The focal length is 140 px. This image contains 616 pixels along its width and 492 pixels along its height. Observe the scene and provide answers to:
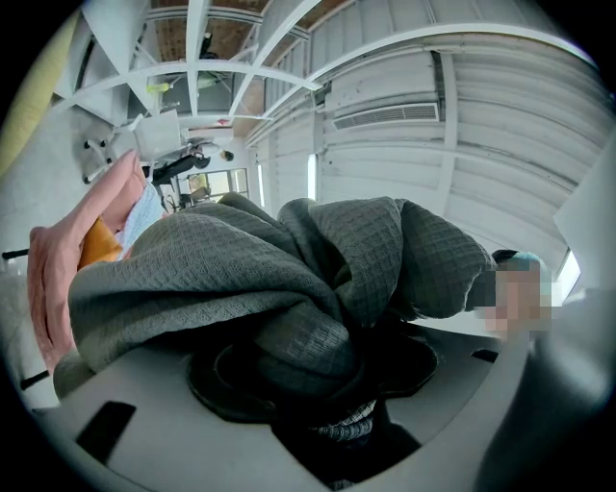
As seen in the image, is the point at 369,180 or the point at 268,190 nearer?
the point at 369,180

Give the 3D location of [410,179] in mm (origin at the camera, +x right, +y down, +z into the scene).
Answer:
(1152, -772, 1415)

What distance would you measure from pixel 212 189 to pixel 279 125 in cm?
387.8

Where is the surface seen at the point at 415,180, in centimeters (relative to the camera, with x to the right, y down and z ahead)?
(119.0, -75.0, 137.8)

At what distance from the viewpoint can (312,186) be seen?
7.286 ft

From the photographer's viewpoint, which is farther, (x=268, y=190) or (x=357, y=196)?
(x=268, y=190)

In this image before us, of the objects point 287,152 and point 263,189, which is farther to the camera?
point 263,189

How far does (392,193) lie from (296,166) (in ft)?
7.50

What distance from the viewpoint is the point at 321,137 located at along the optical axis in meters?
2.20

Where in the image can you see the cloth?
(288, 280)

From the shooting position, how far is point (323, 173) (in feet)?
8.22

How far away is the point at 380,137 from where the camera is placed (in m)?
1.51

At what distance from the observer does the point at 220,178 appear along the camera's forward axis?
4.86 metres

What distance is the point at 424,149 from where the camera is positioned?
1.17 metres

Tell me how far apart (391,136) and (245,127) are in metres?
4.28

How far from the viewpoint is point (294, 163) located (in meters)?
3.17

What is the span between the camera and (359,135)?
1717 millimetres

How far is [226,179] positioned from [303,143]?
397.4cm
